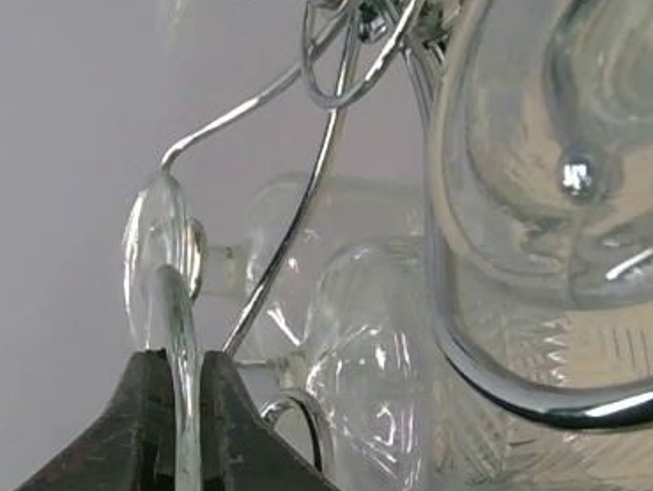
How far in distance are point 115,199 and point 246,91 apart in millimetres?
126

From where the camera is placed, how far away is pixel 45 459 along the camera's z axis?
0.536 meters

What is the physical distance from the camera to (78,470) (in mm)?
84

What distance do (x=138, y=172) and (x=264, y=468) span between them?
48.1 cm

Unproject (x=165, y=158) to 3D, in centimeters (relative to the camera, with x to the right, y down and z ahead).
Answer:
(-11.7, -6.3, 54.5)

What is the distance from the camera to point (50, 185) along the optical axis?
0.520 metres

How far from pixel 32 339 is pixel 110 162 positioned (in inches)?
5.48

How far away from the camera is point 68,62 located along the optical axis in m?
0.517

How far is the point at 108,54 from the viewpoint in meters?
0.528

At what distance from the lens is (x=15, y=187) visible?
511mm

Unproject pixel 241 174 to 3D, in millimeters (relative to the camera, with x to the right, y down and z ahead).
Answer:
(-65, -53, 573)

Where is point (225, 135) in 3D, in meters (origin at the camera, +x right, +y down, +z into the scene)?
(-0.076, -0.081, 0.567)

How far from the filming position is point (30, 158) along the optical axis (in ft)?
1.684

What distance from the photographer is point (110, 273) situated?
54.3cm

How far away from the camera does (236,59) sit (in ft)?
1.850
